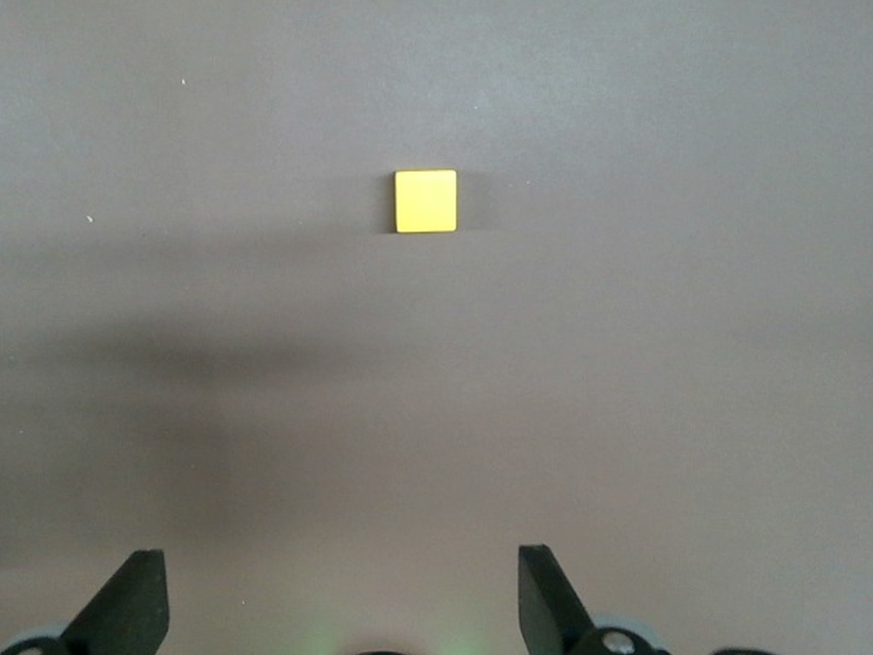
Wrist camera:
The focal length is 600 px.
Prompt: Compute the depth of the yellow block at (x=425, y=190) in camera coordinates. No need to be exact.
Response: Estimated at 51 cm.

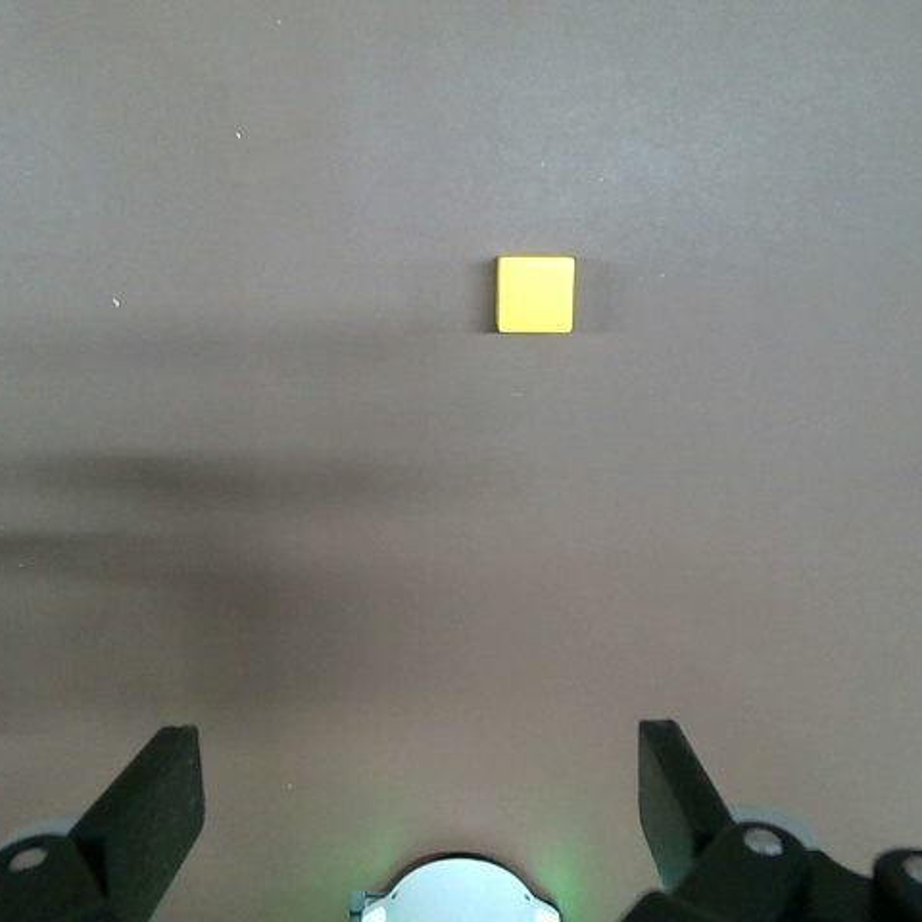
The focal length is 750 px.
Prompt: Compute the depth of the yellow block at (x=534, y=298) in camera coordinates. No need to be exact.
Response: Estimated at 52 cm.

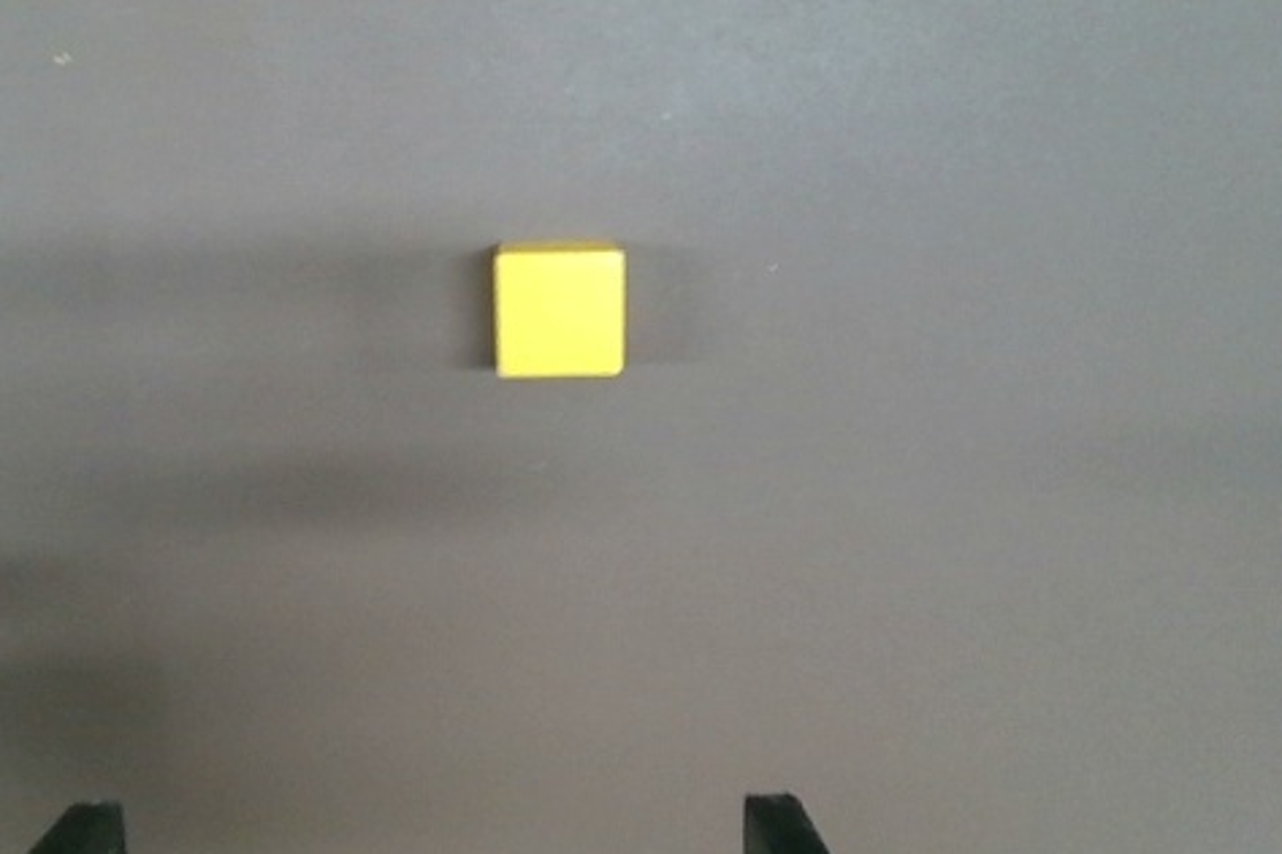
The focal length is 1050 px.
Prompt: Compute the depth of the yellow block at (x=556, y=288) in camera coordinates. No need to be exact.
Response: Estimated at 43 cm.

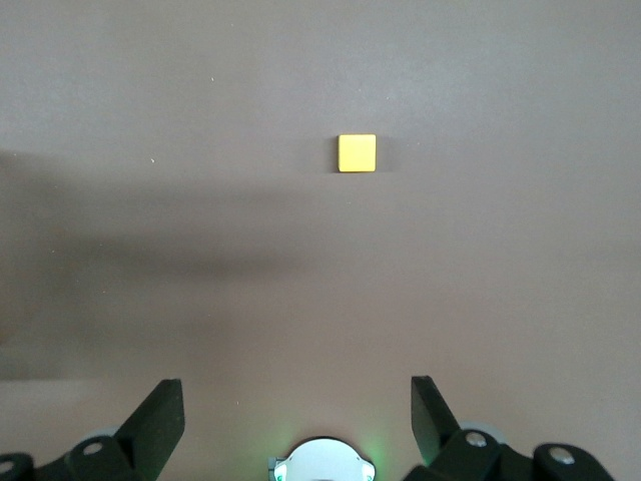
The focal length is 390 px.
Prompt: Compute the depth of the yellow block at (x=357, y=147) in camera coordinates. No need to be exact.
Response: Estimated at 55 cm.

